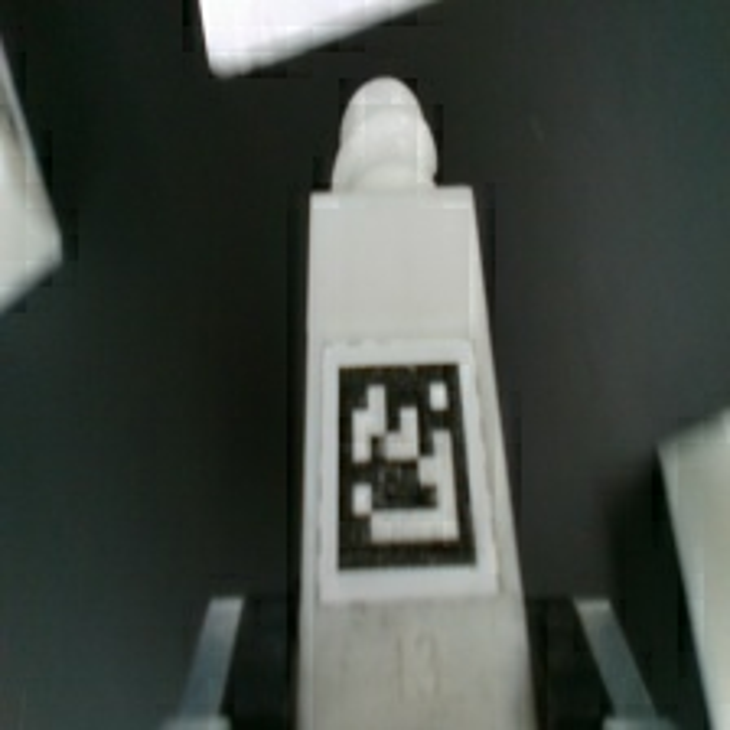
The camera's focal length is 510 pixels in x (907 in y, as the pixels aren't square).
### How far do you reckon the point at (14, 311) is from the point at (154, 682) (mm)? Return JSON.
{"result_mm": 79}

### For this image, is the point at (532, 200) less than 400 mm away from the camera? Return JSON.
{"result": true}

### Is the point at (70, 562) less than 80 mm from the camera? Return JSON.
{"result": false}

### Kindly provide the distance between the point at (532, 200) and the point at (70, 562). Use mm. Return JSON.
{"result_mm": 158}

### Distance, the point at (252, 151) to the point at (679, 125) (mm)? Return JSON.
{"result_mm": 153}

### Depth reading at the point at (14, 311) (mm)? Return JSON.
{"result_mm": 159}

### Let me know the depth of the point at (252, 151). Use mm. Return JSON.
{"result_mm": 174}

